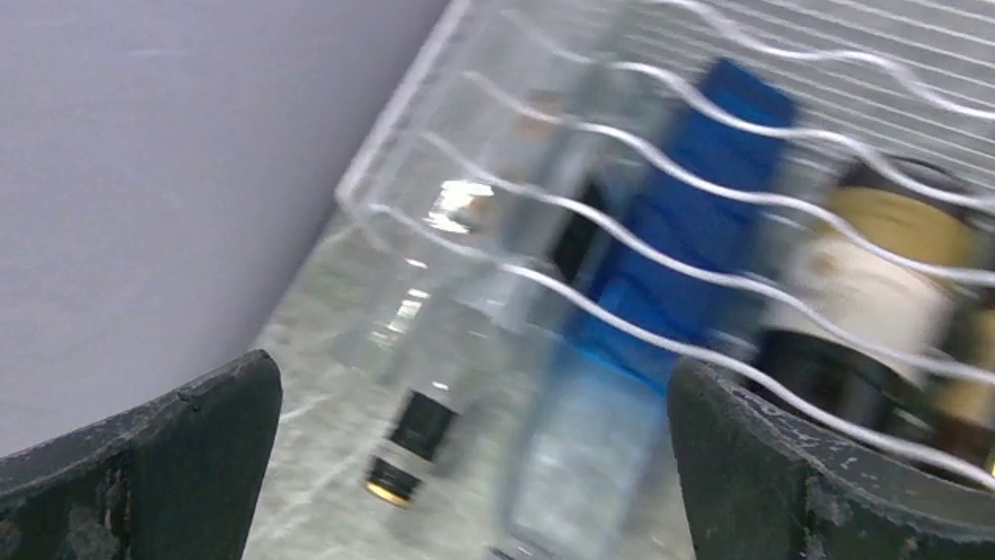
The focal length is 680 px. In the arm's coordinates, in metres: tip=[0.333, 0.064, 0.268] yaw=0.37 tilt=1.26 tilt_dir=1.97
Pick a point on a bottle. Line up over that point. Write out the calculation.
Bottle: at (870, 293)
Where the gripper would land: (539, 485)
Gap right in the picture ≈ 0.163 m
Gap up in the picture ≈ 0.078 m
Picture right, in the arm's axes = (cos(yaw), sin(yaw)) = (cos(0.37), sin(0.37)) = (0.932, 0.362)
Picture up, in the arm's axes = (-sin(yaw), cos(yaw)) = (-0.362, 0.932)
Move = gap right · picture right + gap up · picture up = 0.163 · (0.932, 0.362) + 0.078 · (-0.362, 0.932) = (0.124, 0.132) m
Target = tip + move = (0.333, 0.064) + (0.124, 0.132) = (0.457, 0.196) m
Length of the move = √(0.124² + 0.132²) = 0.181 m
Lined up before the move (within 0.02 m)? 0.181 ≥ 0.02, so no
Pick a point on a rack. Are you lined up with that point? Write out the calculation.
Rack: at (948, 73)
Where the gripper would land: (539, 485)
Gap right in the picture ≈ 0.202 m
Gap up in the picture ≈ 0.174 m
Picture right, in the arm's axes = (cos(yaw), sin(yaw)) = (cos(0.37), sin(0.37)) = (0.932, 0.362)
Picture up, in the arm's axes = (-sin(yaw), cos(yaw)) = (-0.362, 0.932)
Move = gap right · picture right + gap up · picture up = 0.202 · (0.932, 0.362) + 0.174 · (-0.362, 0.932) = (0.125, 0.235) m
Target = tip + move = (0.333, 0.064) + (0.125, 0.235) = (0.458, 0.299) m
Length of the move = √(0.125² + 0.235²) = 0.266 m
Lined up (within 0.02 m)? 0.266 ≥ 0.02, so no
